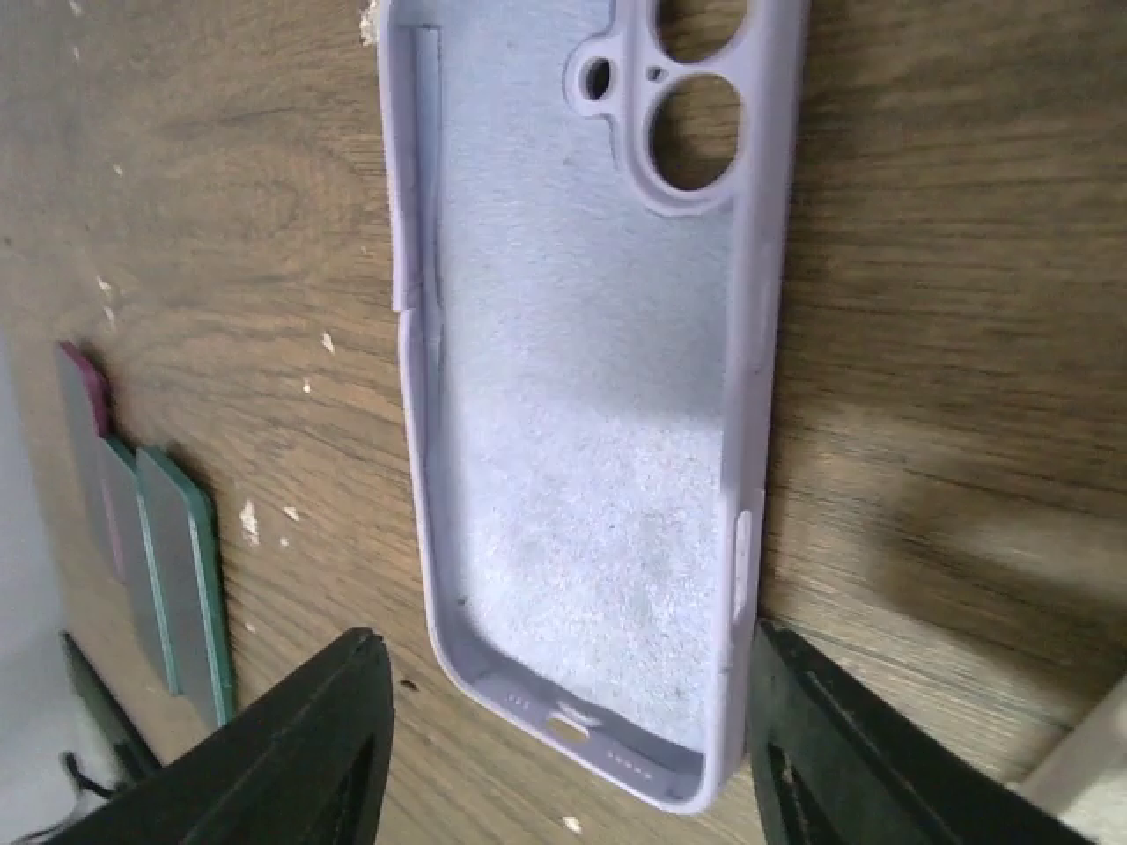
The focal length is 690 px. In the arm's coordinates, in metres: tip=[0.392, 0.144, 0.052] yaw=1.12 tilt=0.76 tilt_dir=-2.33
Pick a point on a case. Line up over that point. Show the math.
Case: at (589, 307)
Where the gripper would land: (696, 592)
Error right in the image ~ -0.023 m
Error up in the image ~ 0.048 m
Image right, in the arm's axes = (cos(yaw), sin(yaw)) = (cos(1.12), sin(1.12)) = (0.436, 0.900)
Image up, in the arm's axes = (-sin(yaw), cos(yaw)) = (-0.900, 0.436)
Move = error right * image right + error up * image up = -0.023 * (0.436, 0.900) + 0.048 * (-0.900, 0.436) = (-0.053, 0.000) m
Goal = tip + move = (0.392, 0.144) + (-0.053, 0.000) = (0.339, 0.144) m
Length of the move = sqrt((-0.053)**2 + 0.000**2) = 0.053 m
Lined up before the move (within 0.02 m)? 0.053 >= 0.02, so no
